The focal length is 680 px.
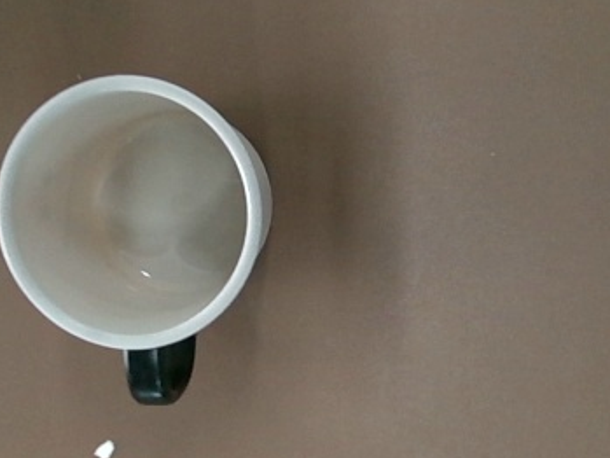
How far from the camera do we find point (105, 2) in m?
0.31

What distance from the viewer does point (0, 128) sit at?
1.043ft

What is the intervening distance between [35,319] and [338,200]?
0.16 meters

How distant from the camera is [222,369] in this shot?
321mm

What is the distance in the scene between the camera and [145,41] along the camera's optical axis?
0.31m

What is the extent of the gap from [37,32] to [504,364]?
0.27 meters

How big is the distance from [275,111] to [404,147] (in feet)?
0.20

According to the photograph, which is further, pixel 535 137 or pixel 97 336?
pixel 535 137

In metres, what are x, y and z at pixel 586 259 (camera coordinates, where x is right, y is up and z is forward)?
(0.127, -0.014, 0.308)

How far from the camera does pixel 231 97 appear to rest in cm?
31.1

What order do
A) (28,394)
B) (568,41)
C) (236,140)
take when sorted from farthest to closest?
(28,394) → (568,41) → (236,140)

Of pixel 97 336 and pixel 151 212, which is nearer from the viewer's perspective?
pixel 97 336

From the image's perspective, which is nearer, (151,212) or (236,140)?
(236,140)

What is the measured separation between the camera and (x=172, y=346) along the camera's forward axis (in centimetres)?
26.9

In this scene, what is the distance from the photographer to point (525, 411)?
1.032ft

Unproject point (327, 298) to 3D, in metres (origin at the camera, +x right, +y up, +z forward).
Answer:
(0.010, -0.032, 0.316)

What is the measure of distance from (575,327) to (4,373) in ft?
0.90

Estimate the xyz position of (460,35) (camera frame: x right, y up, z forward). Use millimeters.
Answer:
(69, 85, 304)

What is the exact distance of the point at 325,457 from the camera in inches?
12.64

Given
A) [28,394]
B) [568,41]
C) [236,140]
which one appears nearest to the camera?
[236,140]

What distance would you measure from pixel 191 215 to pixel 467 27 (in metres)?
0.15

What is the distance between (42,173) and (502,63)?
0.20 metres

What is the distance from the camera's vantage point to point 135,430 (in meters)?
0.33
